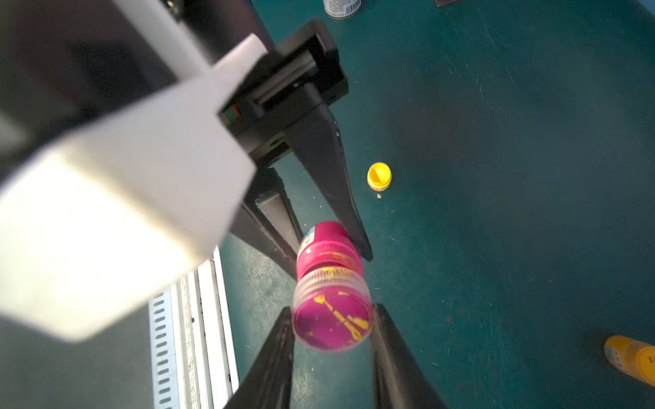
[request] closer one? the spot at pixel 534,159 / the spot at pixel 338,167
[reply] the spot at pixel 338,167
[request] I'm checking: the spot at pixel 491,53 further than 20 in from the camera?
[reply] no
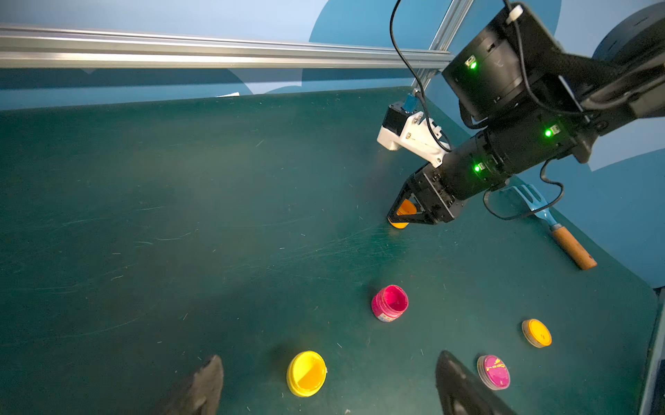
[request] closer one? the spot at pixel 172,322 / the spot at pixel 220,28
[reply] the spot at pixel 172,322
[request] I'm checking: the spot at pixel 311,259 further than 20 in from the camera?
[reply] no
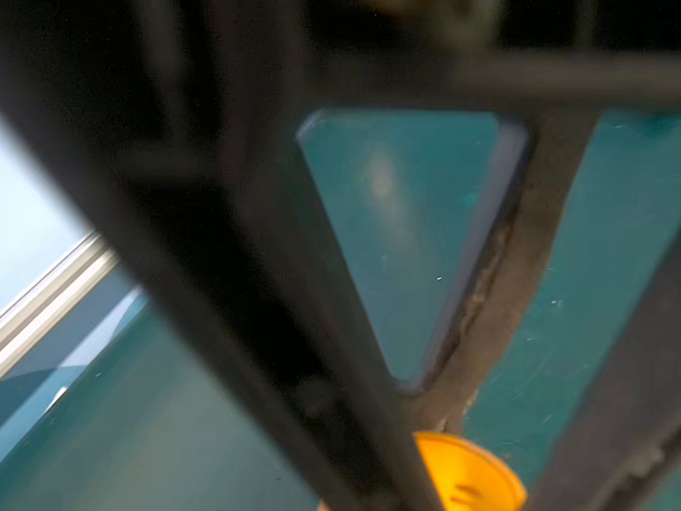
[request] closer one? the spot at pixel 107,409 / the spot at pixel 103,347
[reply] the spot at pixel 107,409
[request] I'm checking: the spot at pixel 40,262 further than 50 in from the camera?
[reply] no
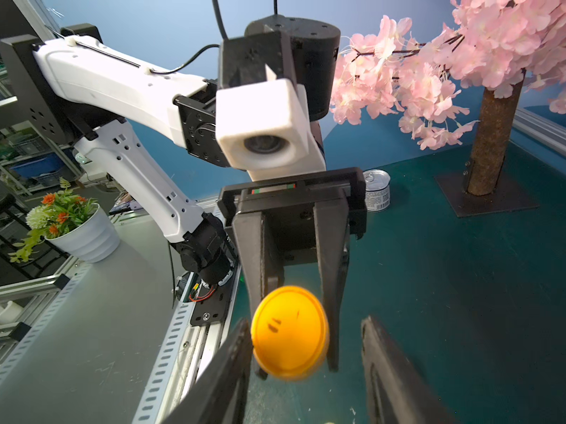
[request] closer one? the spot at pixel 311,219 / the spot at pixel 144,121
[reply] the spot at pixel 311,219
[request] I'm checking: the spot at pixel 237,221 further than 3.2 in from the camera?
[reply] yes
